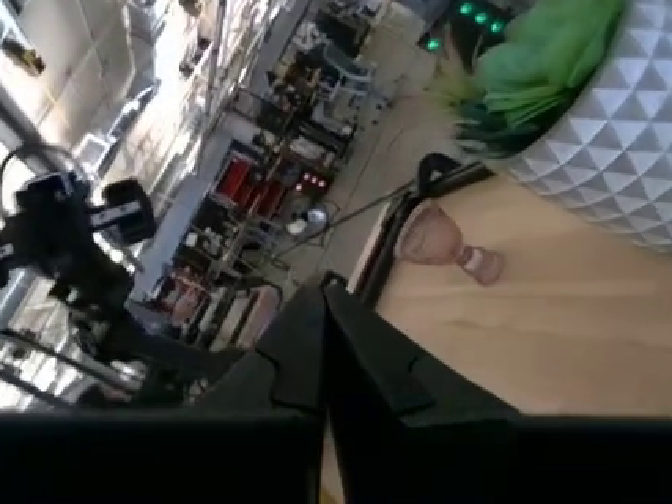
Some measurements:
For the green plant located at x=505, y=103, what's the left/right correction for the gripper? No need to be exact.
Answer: 12 cm to the right.
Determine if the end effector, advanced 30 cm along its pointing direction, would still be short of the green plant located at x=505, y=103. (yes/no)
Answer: No.
